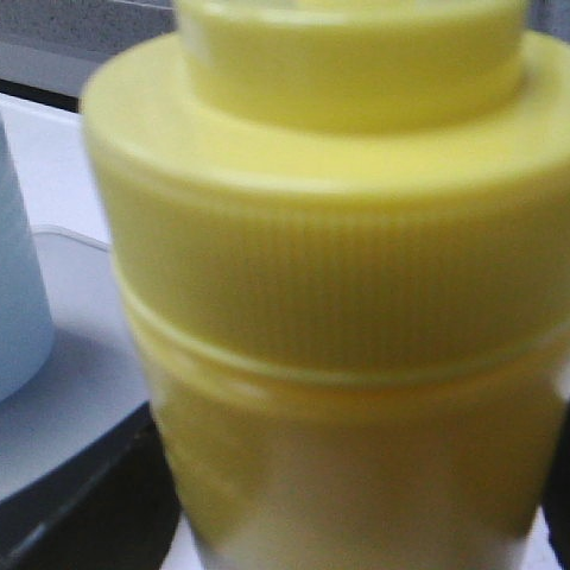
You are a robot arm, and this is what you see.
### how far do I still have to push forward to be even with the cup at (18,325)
2.6 in

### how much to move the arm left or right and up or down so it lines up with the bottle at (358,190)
0.1 in left / 2.2 in up

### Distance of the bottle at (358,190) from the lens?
2.4 in

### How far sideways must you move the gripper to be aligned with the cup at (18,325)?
4.3 in left

